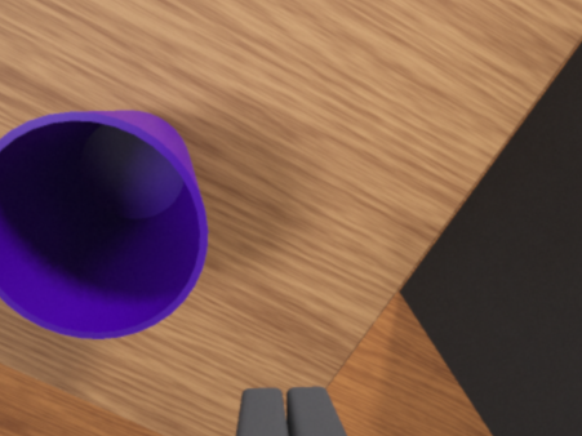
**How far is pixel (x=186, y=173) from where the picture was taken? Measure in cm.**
About 18cm.

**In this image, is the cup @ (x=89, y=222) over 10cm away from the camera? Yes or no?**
Yes.

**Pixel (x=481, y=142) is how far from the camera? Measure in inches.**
It's roughly 12in from the lens.

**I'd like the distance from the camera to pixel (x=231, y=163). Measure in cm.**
The depth is 28cm.

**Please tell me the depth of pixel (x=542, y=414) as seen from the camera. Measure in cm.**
Close to 63cm.

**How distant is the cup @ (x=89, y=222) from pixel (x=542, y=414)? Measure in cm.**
~57cm

